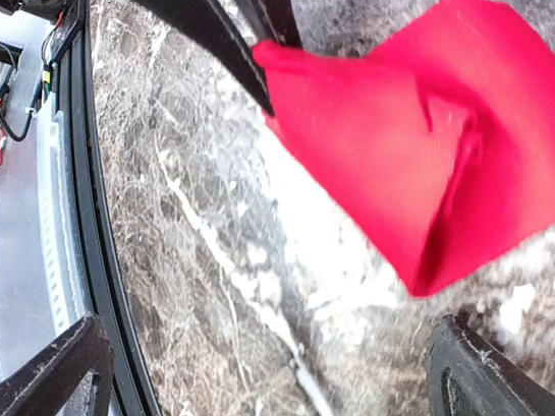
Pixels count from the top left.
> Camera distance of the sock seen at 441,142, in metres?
0.069
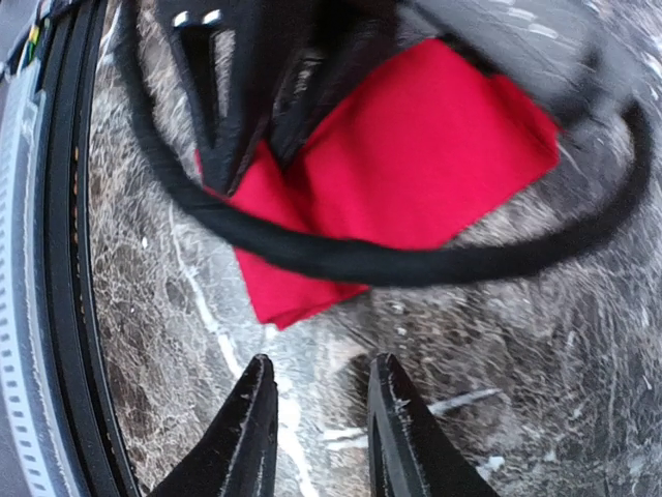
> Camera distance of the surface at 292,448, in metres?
0.131
